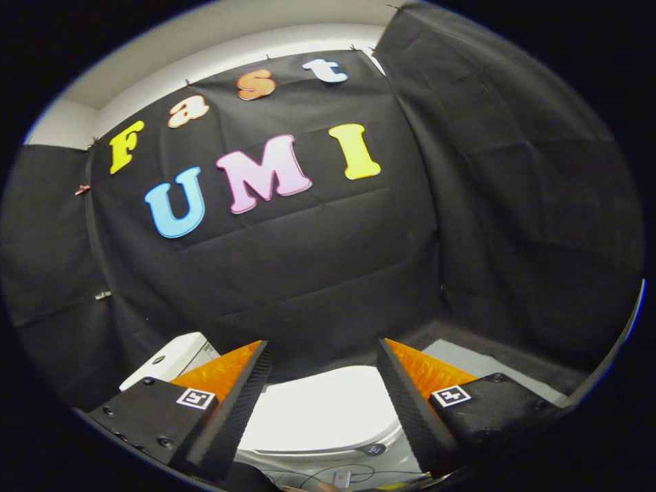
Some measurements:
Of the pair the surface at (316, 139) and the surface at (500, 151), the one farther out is the surface at (316, 139).
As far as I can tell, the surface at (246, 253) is 88 centimetres from the camera.
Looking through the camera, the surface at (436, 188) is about 93 centimetres away.
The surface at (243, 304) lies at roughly 90 centimetres from the camera.
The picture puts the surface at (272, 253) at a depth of 89 centimetres.
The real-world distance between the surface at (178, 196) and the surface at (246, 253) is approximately 47 centimetres.
